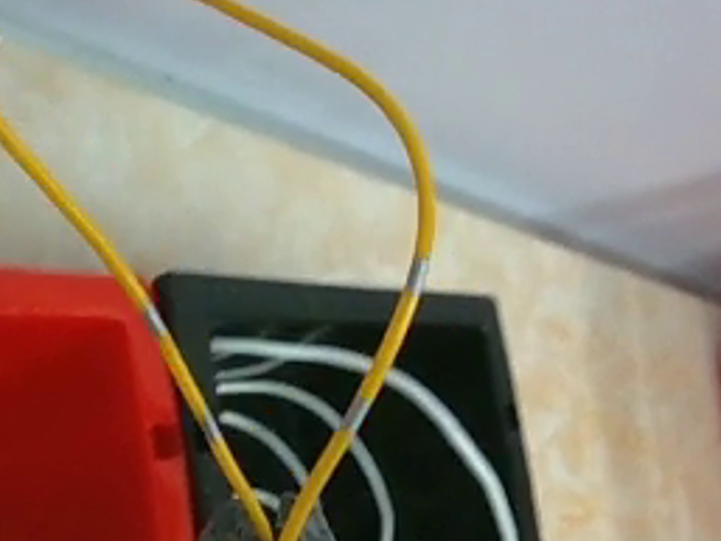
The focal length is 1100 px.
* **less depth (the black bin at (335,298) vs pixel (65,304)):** pixel (65,304)
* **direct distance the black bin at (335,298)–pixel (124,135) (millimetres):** 112
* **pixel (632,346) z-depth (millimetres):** 538
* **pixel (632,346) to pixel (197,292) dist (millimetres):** 352
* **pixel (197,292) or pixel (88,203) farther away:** pixel (88,203)
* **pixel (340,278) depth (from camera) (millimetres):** 390
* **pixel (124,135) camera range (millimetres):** 333
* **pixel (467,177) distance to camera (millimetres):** 477
